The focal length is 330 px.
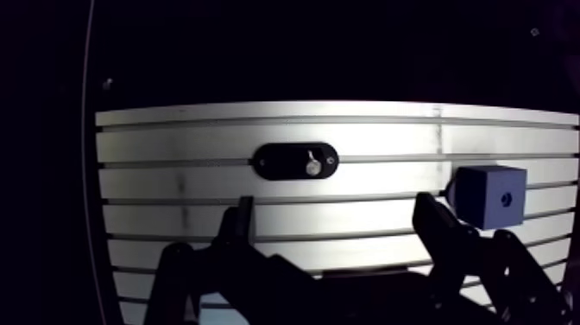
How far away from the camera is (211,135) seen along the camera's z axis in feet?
1.34

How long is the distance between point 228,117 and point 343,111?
0.476 feet

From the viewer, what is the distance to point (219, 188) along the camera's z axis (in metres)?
0.41

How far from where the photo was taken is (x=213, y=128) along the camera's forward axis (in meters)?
0.41

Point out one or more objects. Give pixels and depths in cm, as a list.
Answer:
- blue block (490, 196): 35.0 cm
- black oval holder (276, 162): 40.2 cm

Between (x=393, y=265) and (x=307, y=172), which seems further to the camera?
(x=393, y=265)

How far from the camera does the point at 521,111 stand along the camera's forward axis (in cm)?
40.9

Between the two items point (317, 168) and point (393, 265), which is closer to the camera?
point (317, 168)

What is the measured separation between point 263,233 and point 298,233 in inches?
1.75

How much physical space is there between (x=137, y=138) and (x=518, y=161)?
561mm

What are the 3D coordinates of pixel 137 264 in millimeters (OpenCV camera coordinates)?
(-197, 138, 424)

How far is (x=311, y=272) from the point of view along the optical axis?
429 millimetres

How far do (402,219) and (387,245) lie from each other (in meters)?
0.04

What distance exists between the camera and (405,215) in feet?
1.38

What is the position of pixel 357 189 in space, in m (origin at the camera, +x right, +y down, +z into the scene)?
(0.103, 0.031, 0.417)

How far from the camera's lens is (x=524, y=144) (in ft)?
1.36

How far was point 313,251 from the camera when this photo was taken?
424 millimetres
